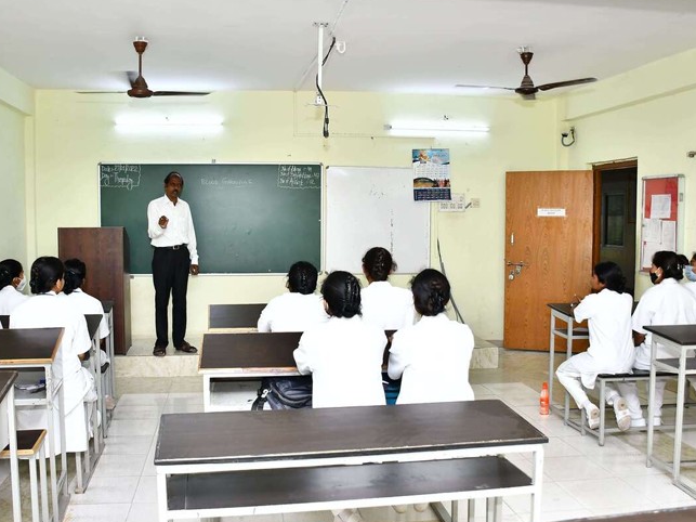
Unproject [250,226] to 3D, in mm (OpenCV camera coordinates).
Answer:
(-1018, -356, 6850)

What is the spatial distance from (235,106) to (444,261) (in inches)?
110

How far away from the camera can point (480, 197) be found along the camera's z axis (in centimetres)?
731

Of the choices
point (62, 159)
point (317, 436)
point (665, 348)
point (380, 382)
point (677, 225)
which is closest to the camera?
point (317, 436)

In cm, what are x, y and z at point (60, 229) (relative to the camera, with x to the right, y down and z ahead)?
(-262, -29, 590)

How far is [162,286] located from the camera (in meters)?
6.01

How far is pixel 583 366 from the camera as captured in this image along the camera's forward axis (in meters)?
4.36

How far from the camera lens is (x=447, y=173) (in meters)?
7.22

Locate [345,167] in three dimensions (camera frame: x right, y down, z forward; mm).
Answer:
(-25, -993, 6995)

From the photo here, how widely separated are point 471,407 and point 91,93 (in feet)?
18.4

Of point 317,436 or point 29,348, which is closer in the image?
point 317,436

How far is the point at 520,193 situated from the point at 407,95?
159cm

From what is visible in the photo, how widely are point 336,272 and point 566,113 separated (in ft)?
16.7

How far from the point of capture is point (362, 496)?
2149 mm

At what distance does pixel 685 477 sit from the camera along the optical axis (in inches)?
148

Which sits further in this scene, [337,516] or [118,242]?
[118,242]

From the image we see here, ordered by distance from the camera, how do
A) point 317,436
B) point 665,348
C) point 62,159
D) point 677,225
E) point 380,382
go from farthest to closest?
point 62,159 → point 677,225 → point 665,348 → point 380,382 → point 317,436

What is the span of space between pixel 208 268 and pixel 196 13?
3.15 meters

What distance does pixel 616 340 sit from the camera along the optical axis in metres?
4.27

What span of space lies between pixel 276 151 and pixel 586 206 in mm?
3283

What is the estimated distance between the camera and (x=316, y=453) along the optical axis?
1.95 metres

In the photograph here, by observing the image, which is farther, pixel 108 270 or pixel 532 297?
pixel 532 297

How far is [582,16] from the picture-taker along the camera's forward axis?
14.2 ft
